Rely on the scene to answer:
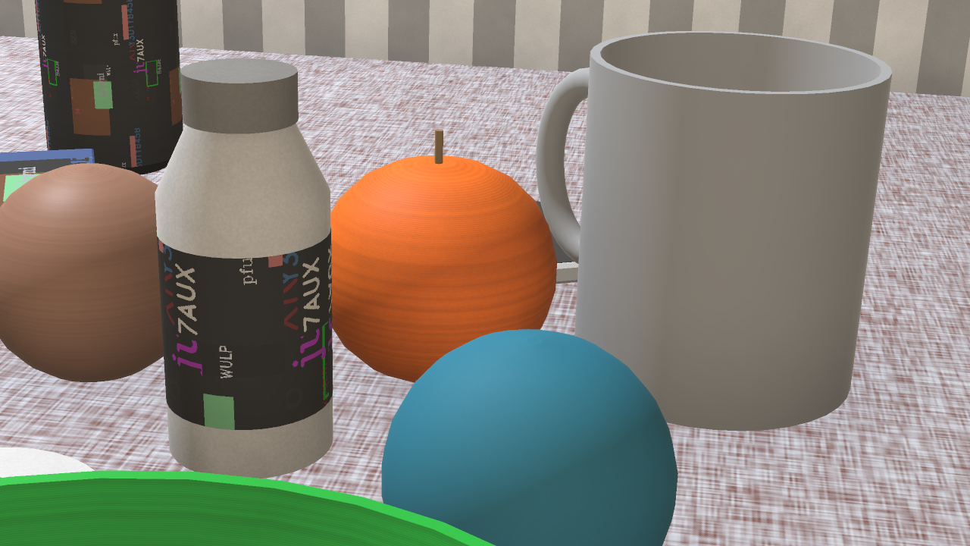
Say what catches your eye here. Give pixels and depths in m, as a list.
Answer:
- mug (721, 217): 0.392 m

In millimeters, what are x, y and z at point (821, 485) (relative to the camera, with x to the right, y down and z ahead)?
(93, 59, 385)

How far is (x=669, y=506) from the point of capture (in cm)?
30.4

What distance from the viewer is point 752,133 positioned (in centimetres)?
38.3

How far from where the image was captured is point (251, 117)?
35.3 centimetres

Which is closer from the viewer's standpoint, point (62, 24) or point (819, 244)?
point (819, 244)

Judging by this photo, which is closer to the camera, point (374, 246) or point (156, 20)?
point (374, 246)

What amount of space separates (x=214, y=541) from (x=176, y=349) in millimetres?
121

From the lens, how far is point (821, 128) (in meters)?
0.39

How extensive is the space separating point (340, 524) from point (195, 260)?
125 mm

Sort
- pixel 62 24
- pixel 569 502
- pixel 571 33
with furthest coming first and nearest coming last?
pixel 571 33, pixel 62 24, pixel 569 502

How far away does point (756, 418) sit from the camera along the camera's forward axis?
41.4cm

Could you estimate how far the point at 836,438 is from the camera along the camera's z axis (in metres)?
0.41

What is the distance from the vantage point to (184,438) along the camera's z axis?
0.38 m

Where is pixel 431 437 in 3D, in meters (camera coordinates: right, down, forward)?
(-0.011, 0.035, 0.293)

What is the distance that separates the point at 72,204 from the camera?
0.40m

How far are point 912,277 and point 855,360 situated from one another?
0.09 m

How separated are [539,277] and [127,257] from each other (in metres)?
0.12
